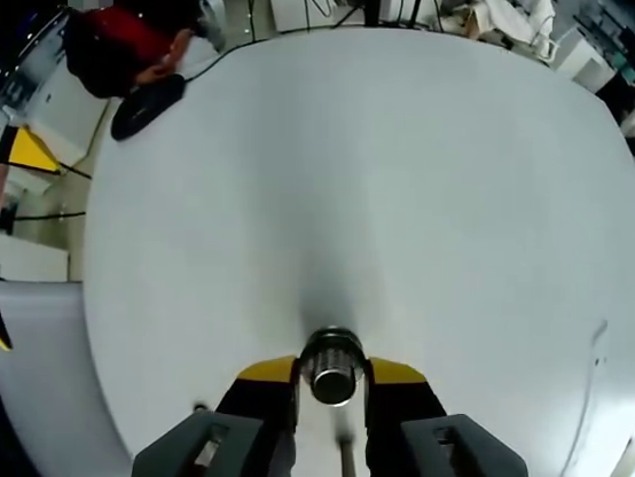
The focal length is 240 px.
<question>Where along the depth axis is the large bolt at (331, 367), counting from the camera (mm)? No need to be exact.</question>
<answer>about 92 mm</answer>
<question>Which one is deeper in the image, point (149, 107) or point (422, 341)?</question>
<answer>point (149, 107)</answer>
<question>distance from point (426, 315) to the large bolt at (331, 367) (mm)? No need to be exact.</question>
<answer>about 89 mm</answer>
